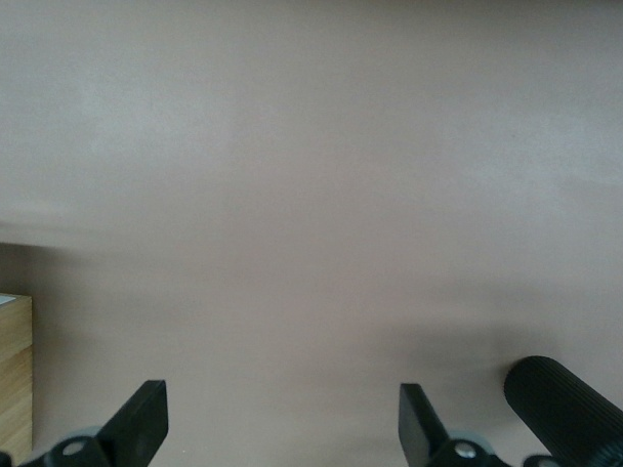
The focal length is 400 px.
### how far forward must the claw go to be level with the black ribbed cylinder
249 millimeters

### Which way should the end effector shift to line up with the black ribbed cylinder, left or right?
Right

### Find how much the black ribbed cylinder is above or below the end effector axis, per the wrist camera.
166 millimeters down

